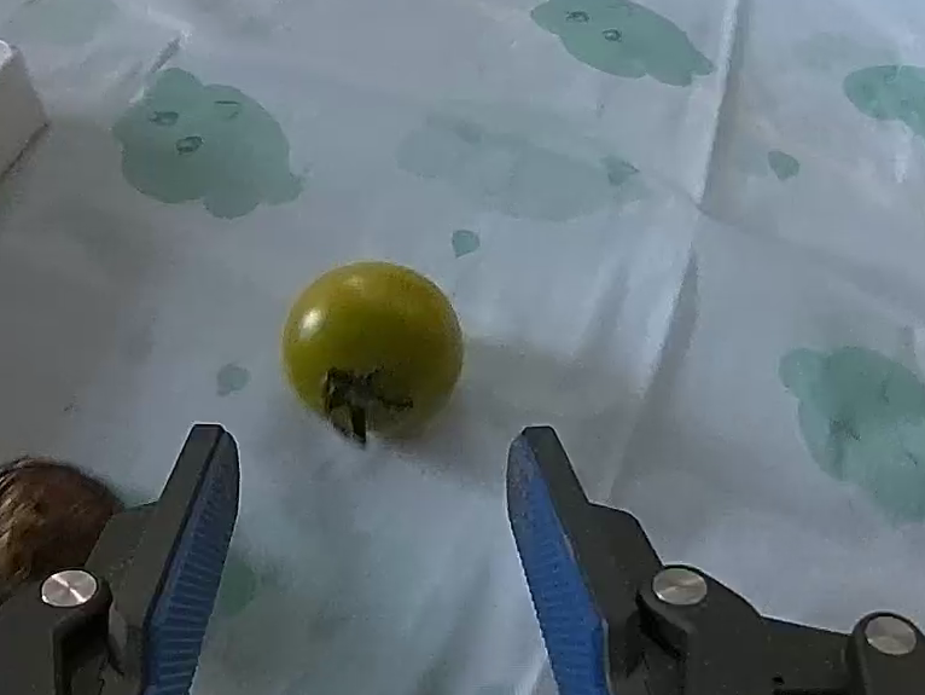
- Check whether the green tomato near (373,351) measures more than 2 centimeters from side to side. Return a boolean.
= true
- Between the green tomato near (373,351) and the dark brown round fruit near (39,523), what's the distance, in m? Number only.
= 0.073
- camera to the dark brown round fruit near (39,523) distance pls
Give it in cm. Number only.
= 12.5
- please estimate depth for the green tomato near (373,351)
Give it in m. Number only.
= 0.141
